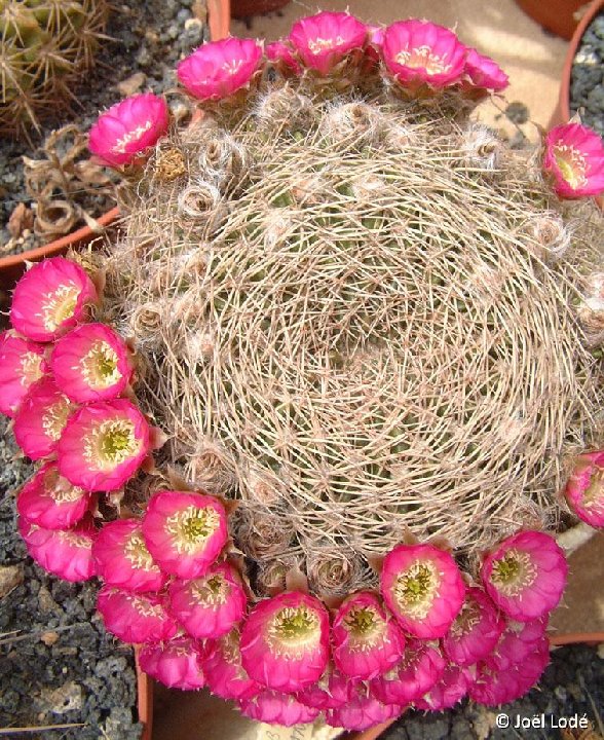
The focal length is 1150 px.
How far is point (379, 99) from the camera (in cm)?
37.4
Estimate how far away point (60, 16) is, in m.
0.426
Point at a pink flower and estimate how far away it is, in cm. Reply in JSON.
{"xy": [286, 641], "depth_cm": 32.4}
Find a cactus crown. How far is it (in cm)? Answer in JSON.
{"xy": [359, 324], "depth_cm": 34.3}
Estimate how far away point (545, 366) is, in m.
0.342
